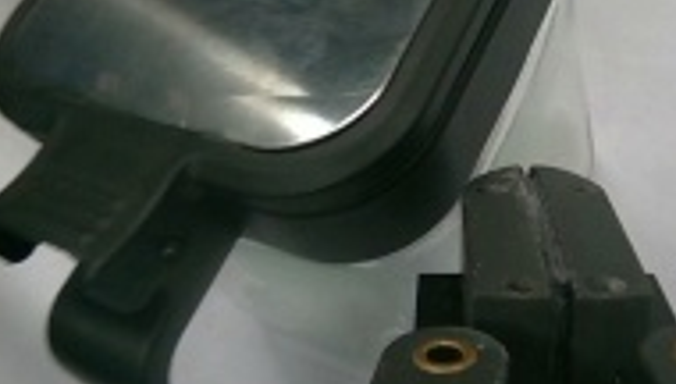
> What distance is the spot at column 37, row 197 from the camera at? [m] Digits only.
0.120
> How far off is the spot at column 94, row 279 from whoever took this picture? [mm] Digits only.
111
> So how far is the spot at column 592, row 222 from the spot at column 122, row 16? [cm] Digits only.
6.5
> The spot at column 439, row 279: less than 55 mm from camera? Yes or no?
No.
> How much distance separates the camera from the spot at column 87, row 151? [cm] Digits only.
12.2
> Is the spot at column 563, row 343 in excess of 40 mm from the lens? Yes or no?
Yes.
